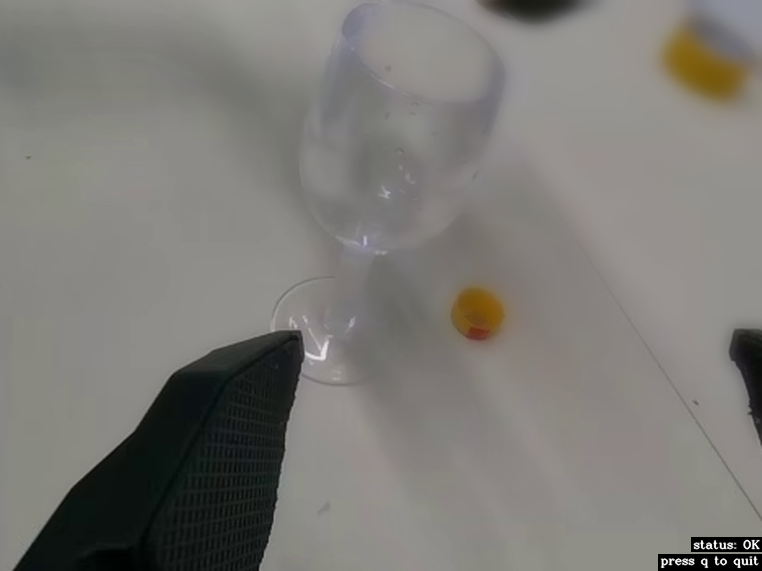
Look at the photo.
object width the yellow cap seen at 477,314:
1 inch
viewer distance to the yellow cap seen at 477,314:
15 inches
